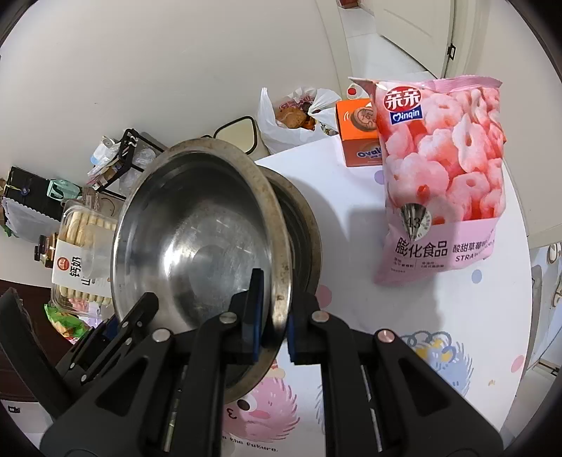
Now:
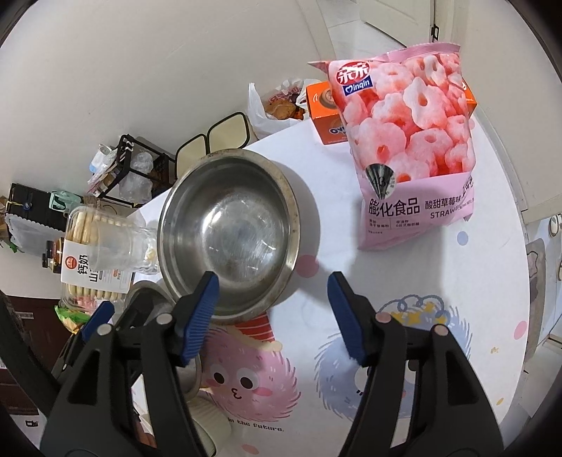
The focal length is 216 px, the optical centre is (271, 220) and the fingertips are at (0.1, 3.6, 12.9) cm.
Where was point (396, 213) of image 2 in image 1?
[424, 254]
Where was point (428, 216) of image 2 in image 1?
[454, 259]
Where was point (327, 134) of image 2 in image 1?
[353, 157]
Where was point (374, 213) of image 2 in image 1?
[401, 253]
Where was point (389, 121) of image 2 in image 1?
[435, 160]
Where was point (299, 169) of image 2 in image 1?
[320, 192]
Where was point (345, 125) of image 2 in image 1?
[383, 154]
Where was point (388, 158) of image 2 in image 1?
[428, 199]
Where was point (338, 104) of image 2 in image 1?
[382, 131]
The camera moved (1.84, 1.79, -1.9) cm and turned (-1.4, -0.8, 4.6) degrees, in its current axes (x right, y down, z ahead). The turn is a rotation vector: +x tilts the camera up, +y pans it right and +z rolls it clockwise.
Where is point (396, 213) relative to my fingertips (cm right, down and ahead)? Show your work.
Match in image 1: (424, 254)
Lens distortion: too large to triangulate
Depth ≈ 14.2 cm
Right of the camera ≈ 9.3 cm
Down from the camera ≈ -0.6 cm
Offset = (right, down, depth) − fingertips = (9.3, -0.6, 14.2) − (0.1, 3.6, 12.9) = (9.2, -4.2, 1.3) cm
Between the fingers? no
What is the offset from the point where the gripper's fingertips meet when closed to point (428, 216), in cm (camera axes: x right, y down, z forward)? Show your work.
Match in image 1: (454, 259)
Lens distortion: too large to triangulate
Depth ≈ 13.2 cm
Right of the camera ≈ 11.9 cm
Down from the camera ≈ -0.3 cm
Offset = (right, down, depth) − fingertips = (11.9, -0.3, 13.2) − (0.1, 3.6, 12.9) = (11.8, -3.9, 0.3) cm
Between the fingers? no
